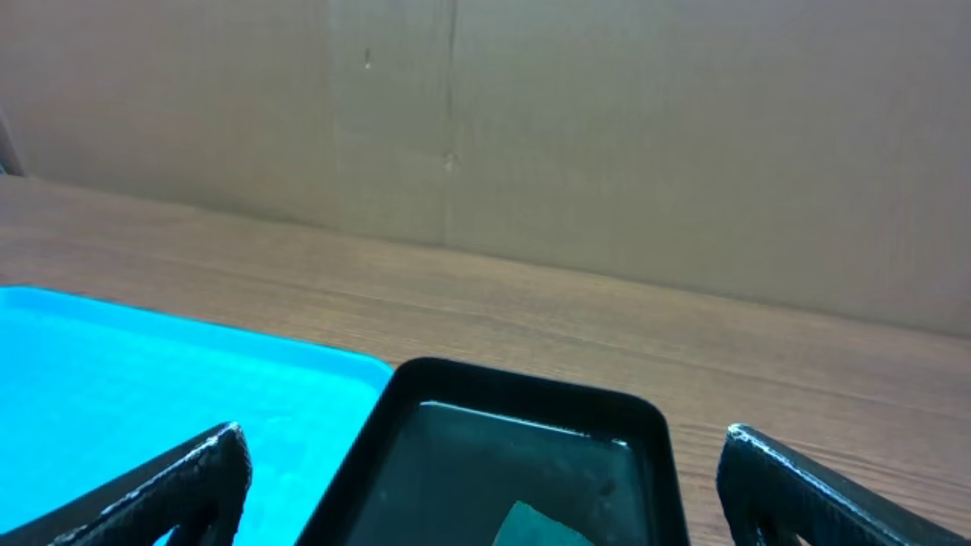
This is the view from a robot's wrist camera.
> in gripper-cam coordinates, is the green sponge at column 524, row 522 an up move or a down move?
down
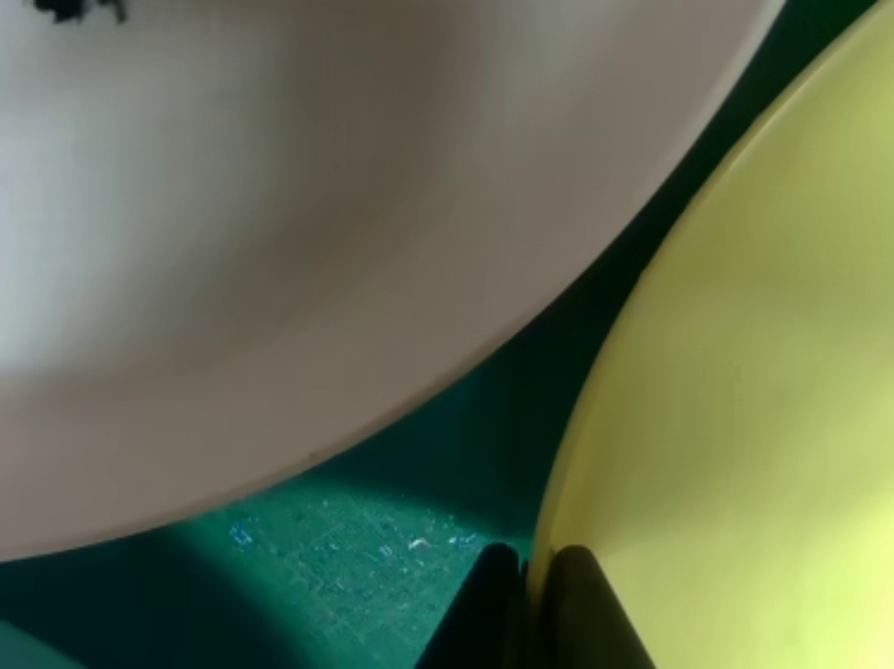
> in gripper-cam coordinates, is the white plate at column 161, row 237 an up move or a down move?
up
